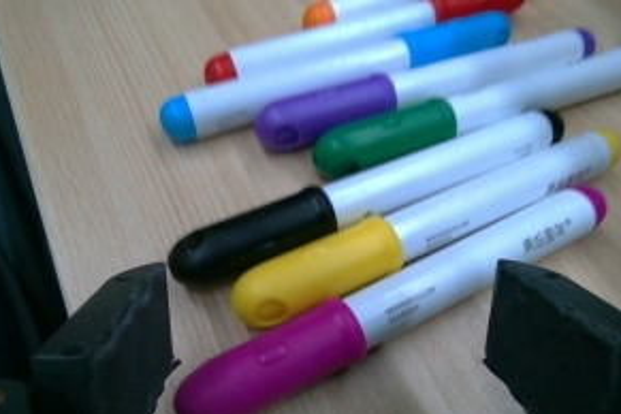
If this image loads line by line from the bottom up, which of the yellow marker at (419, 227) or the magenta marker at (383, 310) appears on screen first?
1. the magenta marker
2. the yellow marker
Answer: 1
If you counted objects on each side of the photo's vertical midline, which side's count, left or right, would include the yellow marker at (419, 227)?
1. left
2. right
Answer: 2
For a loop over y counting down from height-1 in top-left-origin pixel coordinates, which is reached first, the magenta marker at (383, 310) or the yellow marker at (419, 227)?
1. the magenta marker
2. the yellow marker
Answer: 1
